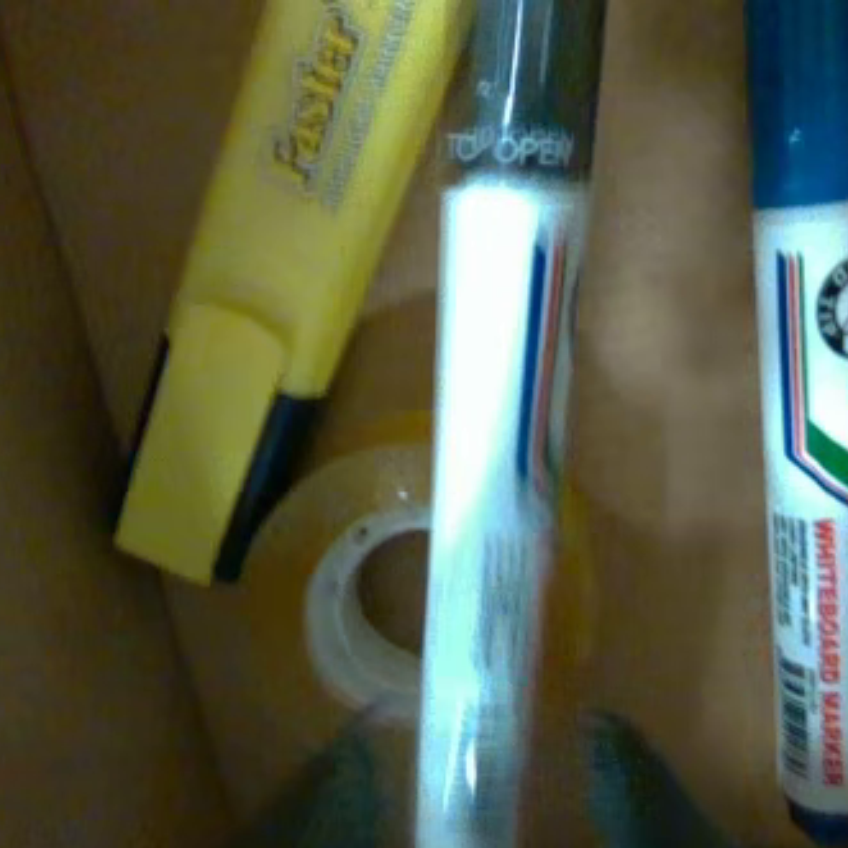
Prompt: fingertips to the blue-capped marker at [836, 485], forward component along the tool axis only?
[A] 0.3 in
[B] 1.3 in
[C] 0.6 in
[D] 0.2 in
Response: B

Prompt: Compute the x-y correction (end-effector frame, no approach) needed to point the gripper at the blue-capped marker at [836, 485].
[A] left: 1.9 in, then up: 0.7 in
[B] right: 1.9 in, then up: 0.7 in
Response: B

